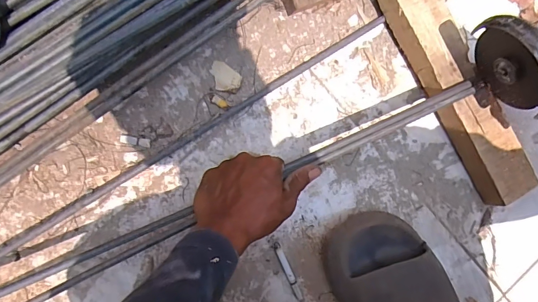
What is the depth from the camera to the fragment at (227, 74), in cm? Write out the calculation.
Edges: (213, 76), (241, 76)
Actual size across the view ≈ 3.5 cm
Size in pixels = 241 - 213 = 28 px
Focal length ≈ 370 px
Depth = focal length · actual size / size in pixels = 370 · 3.5 / 28 = 46.2 cm
